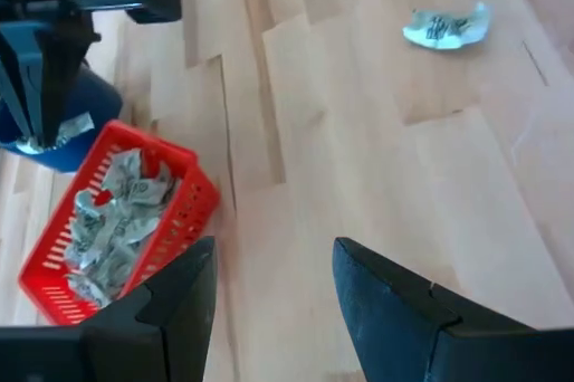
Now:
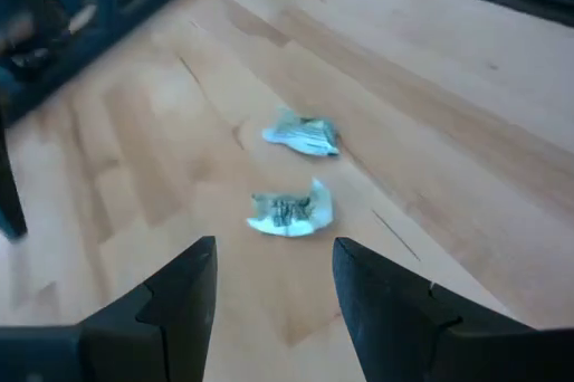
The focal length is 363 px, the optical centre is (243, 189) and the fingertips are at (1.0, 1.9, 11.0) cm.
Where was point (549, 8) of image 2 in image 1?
out of view
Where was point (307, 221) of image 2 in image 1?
[458, 37]
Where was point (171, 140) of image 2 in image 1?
out of view
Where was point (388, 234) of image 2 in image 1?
[527, 61]
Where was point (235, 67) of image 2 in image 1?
out of view
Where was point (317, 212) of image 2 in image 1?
[471, 30]
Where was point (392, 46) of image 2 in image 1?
out of view
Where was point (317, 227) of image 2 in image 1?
[466, 42]
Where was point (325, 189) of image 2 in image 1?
[486, 12]
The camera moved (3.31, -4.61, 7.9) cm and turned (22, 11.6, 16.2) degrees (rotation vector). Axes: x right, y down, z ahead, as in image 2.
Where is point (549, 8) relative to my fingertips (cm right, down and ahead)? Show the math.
Match in image 1: out of view, so can't triangulate
Depth by eye: about 21.0 cm
Right of the camera: about 18.0 cm
Down from the camera: about -10.6 cm
Offset = (right, down, depth) - fingertips = (18.0, -10.6, 21.0) - (1.0, 1.9, 11.0) = (17.0, -12.5, 10.0) cm
Would closing now pinch that exact spot? no
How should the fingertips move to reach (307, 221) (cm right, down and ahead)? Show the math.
Match in image 1: (458, 37)
Lens distortion: small
Without the rotation = (458, 37) rotated by (-22, -11.6, -16.2) degrees = (330, 154)
Parallax in y = 154 - 221 = -67 px
Pixels from centre = 154 - 189 = -35 px
Depth = (focal length * move down - pixels from centre * move ahead) / parallax = (363 * (-4.61) - (-35) * 7.9) / (-67) = (-1673.43 - (-276.5)) / (-67) = -1396.93 / (-67) = 20.8 cm
Right of the camera = (x - centre x) * depth / focal length = (307 - 243) * 20.8 / 363 = 3.7 cm
Down from the camera = (y - centre y) * depth / focal length = (221 - 189) * 20.8 / 363 = 1.8 cm
Offset = (right, down, depth) - fingertips = (3.7, 1.8, 20.8) - (1.0, 1.9, 11.0) = (2.7, -0.1, 9.8) cm
Would closing now pinch that exact spot? no
